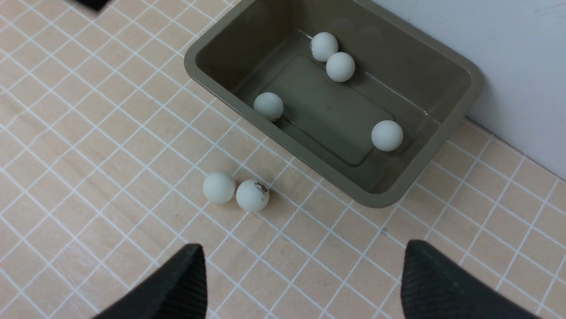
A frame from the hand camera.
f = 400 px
Query: Would nudging the camera rightward bring the white table tennis ball located at (388, 131) closer to the middle of the view?
1: yes
2: no
Result: 1
Query: If the white table tennis ball located at (388, 131) were slid sideways to the farther side edge of the photo, which edge would it reach, right or left?
1: left
2: right
Result: 1
